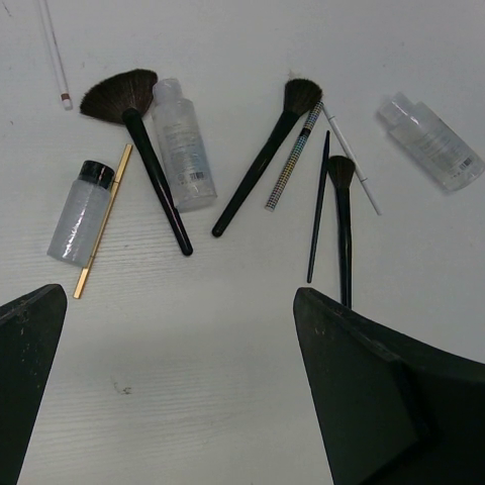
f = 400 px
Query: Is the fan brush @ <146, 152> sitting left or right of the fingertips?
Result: Left.
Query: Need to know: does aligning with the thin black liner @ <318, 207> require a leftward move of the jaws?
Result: No.
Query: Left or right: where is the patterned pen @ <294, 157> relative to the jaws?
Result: Right.
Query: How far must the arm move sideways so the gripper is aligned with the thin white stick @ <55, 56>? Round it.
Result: 5 inches to the left.
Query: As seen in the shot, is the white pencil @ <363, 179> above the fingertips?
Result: Yes.
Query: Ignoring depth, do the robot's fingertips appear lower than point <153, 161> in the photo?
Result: Yes.
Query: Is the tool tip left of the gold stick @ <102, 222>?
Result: No.
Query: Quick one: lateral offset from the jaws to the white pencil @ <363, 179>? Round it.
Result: 7 inches to the right.
